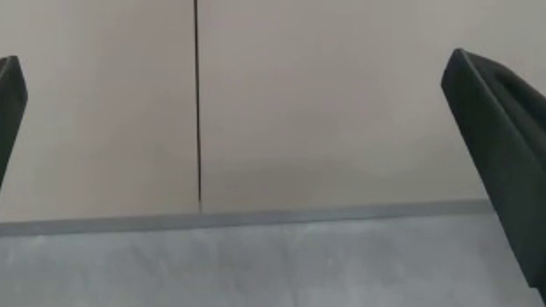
<question>Work out how far the double cabinet doors located at (197, 4) is from the camera's viewpoint. Report lengths in inches.</question>
<answer>Around 19.3 inches</answer>
<question>Can you tell me which is farther away, pixel (25, 42) or pixel (14, 293)?</question>
<answer>Pixel (14, 293)</answer>
<question>Looking at this photo, what's the depth of pixel (232, 7)? Report lengths in inches.</question>
<answer>Around 19.7 inches</answer>
<question>how far apart pixel (14, 293) and the double cabinet doors located at (197, 4)
Report lengths in inches.</question>
<answer>Around 19.3 inches</answer>
<question>What depth does the camera see pixel (213, 16) at? Report lengths in inches.</question>
<answer>Around 19.8 inches</answer>
